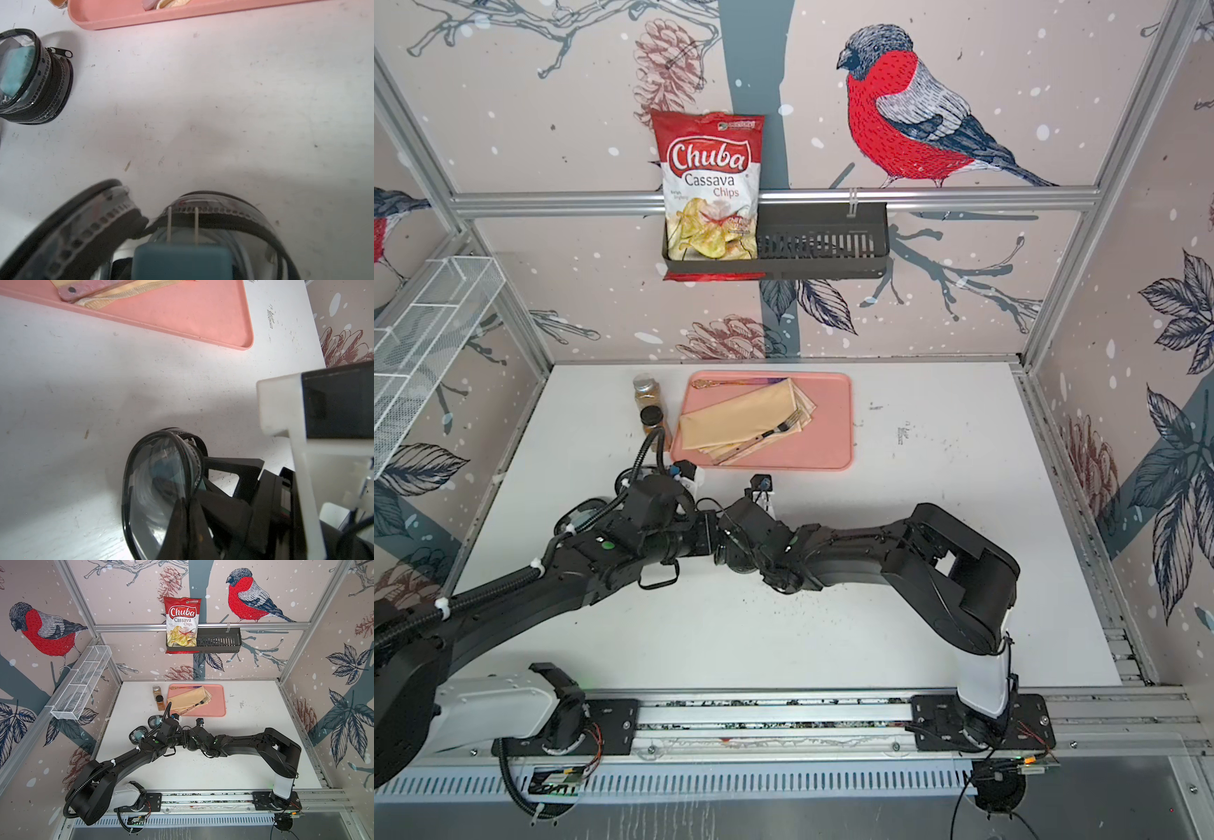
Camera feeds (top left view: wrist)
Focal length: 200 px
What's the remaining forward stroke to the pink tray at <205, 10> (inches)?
About 4.5 inches along the axis.
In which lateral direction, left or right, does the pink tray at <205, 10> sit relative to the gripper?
My answer: right.
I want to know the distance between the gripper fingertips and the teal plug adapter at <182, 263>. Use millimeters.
It measures 23 millimeters.
